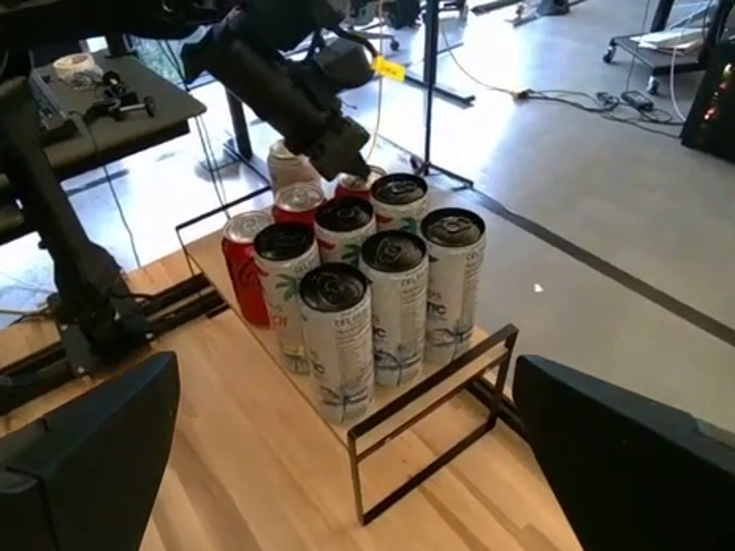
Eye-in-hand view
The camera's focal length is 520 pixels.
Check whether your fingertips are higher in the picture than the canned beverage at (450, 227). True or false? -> False.
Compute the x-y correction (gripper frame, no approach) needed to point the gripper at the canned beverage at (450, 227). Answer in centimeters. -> Right by 10.8 centimeters / down by 5.3 centimeters.
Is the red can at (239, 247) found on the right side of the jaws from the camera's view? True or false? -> False.
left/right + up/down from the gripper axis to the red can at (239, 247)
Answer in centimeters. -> Left by 8.4 centimeters / down by 9.3 centimeters.
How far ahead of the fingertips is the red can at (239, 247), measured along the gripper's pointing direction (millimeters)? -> 409 millimeters.
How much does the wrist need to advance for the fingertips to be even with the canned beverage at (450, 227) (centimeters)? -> 33.6 centimeters.
